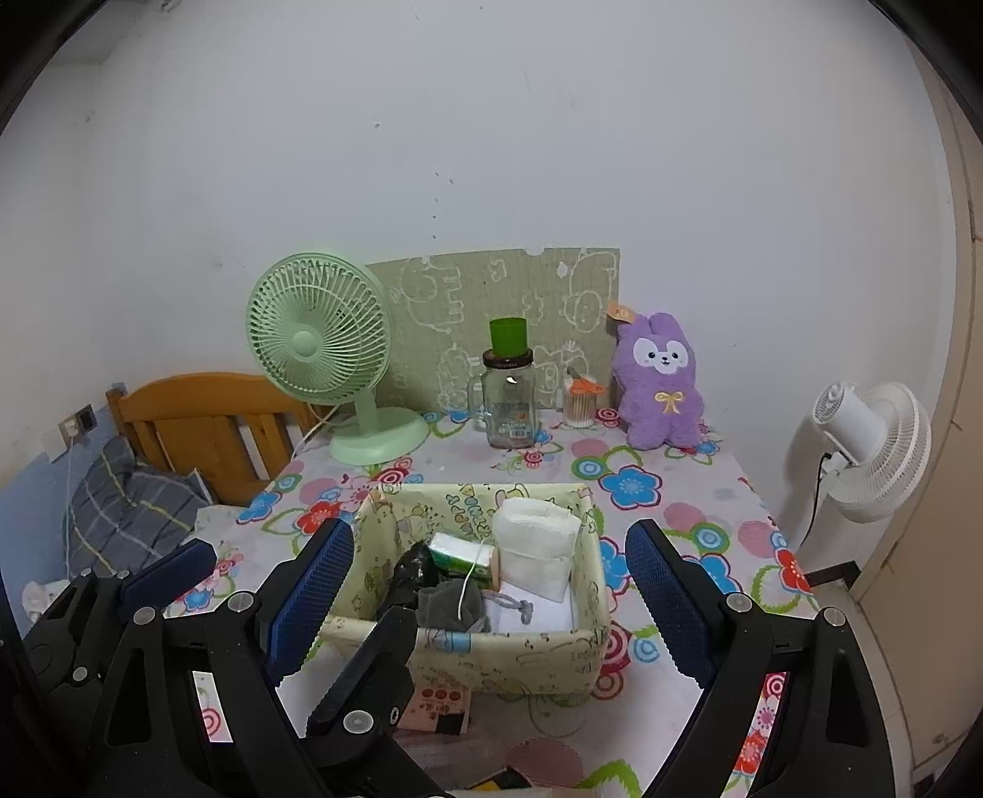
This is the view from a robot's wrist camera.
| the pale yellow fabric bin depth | 198 mm. |
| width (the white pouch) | 63 mm. |
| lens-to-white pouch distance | 288 mm. |
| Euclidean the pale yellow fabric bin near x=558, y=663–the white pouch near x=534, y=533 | 110 mm. |
